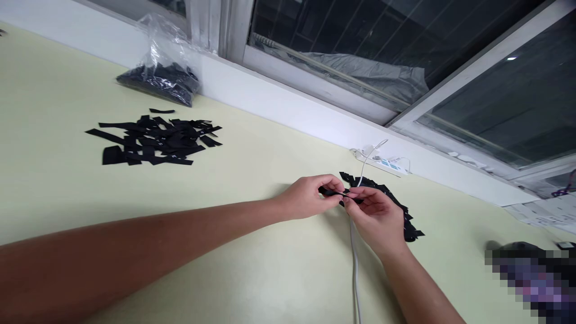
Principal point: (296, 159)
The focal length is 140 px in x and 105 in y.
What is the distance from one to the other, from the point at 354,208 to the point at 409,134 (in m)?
0.566

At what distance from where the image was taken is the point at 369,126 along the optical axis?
52.9 centimetres

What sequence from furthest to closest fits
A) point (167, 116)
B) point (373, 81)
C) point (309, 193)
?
point (373, 81) > point (167, 116) > point (309, 193)

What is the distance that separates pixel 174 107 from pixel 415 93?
915mm

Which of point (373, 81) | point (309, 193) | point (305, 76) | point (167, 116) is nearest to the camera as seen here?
point (309, 193)

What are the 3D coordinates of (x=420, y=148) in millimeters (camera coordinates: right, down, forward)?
(498, -61, 578)

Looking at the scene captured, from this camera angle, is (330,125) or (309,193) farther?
(330,125)

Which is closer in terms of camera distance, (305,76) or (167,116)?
(167,116)

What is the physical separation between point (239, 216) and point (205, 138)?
0.258m

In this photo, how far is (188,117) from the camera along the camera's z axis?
37.1 cm

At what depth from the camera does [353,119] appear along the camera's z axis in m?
0.517

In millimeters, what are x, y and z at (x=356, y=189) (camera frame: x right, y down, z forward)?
(107, 69, 256)

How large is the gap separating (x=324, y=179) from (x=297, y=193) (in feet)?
0.185

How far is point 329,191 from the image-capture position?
0.881 feet

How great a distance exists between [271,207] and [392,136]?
22.03 inches

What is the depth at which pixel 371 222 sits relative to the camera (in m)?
0.214

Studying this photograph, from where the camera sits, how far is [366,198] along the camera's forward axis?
270mm

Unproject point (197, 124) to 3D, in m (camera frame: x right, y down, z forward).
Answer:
(-0.244, -0.119, 0.357)

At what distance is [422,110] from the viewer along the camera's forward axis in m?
0.507

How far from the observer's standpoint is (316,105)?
0.495 metres

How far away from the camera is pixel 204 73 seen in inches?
17.59

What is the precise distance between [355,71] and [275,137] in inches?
22.03

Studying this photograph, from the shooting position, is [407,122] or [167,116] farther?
[407,122]
